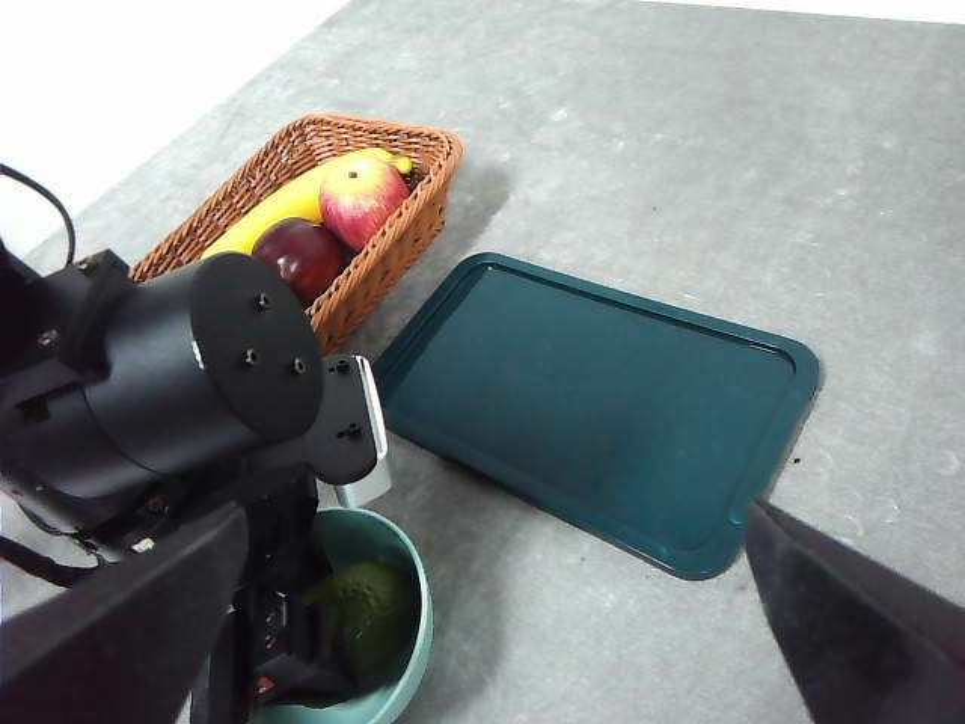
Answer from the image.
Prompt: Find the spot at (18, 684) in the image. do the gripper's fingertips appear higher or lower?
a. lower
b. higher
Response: b.

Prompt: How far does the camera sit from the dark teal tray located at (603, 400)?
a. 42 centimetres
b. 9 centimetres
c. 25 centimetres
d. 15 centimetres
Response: a.

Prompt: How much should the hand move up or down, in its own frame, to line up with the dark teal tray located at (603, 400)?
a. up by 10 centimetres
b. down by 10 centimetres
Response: b.

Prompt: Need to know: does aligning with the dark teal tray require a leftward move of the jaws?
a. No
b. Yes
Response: a.

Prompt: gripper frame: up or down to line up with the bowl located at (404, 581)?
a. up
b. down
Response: b.

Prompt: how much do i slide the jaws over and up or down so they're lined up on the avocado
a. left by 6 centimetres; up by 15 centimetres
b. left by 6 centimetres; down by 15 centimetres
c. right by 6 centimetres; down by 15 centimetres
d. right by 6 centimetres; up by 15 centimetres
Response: b.

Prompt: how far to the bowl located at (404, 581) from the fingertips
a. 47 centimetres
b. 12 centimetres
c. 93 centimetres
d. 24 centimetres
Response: d.

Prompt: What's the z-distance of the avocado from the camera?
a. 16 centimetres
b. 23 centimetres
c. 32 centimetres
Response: c.

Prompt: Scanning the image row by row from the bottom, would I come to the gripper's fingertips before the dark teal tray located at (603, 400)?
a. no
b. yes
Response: b.

